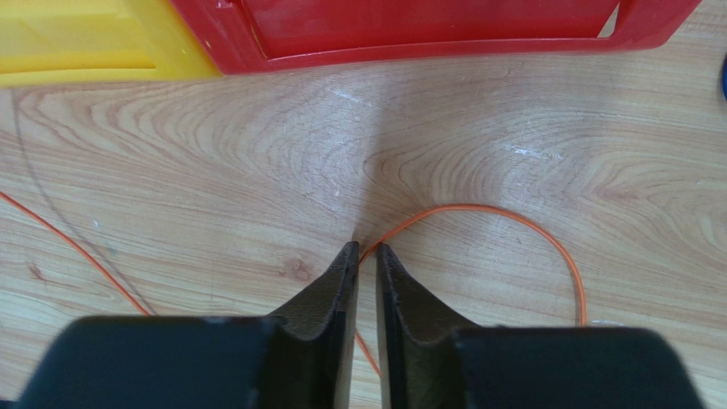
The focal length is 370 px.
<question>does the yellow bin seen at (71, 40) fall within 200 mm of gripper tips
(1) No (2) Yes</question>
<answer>2</answer>
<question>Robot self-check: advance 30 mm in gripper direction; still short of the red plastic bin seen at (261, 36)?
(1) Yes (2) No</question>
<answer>2</answer>
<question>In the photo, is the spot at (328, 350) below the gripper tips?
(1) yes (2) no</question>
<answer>1</answer>
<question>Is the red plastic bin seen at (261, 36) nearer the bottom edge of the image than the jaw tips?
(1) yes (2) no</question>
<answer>2</answer>
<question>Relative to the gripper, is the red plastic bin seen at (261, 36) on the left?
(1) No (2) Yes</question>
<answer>2</answer>
